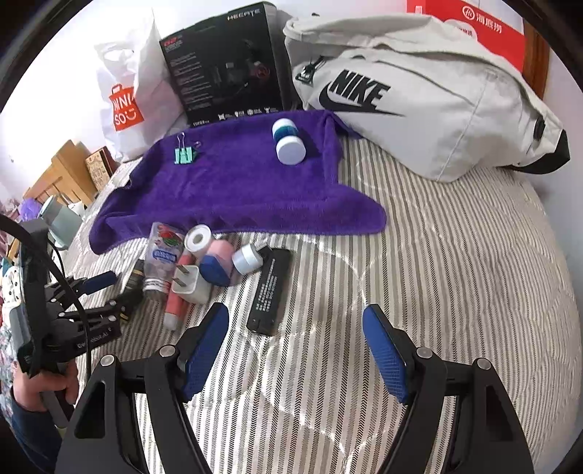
Could you estimate how far the spot at pixel (285, 317) is from the camera? Round it.
0.18 m.
which is deeper the spot at pixel (241, 422) or the spot at pixel (213, 101)
The spot at pixel (213, 101).
Guess how far the spot at pixel (185, 280) is from the lens. Round it.
0.18 m.
